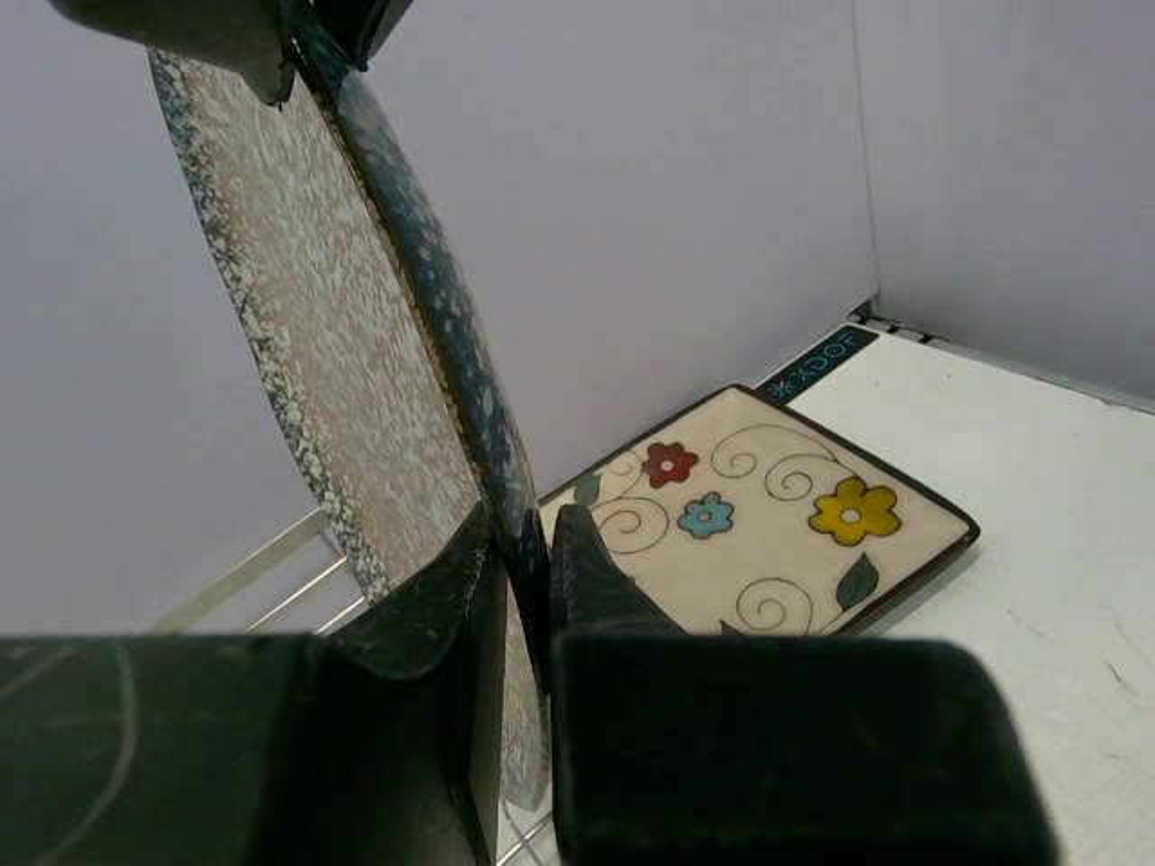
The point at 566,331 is twelve centimetres above the work surface.
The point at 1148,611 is zero centimetres above the work surface.
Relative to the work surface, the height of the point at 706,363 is four centimetres.
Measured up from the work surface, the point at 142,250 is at twenty-seven centimetres.
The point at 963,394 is zero centimetres above the work surface.
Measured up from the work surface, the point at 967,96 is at sixteen centimetres.
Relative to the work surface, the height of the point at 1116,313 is three centimetres.
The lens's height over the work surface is thirty-two centimetres.
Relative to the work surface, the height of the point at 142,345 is twenty-three centimetres.
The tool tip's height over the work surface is twenty-three centimetres.
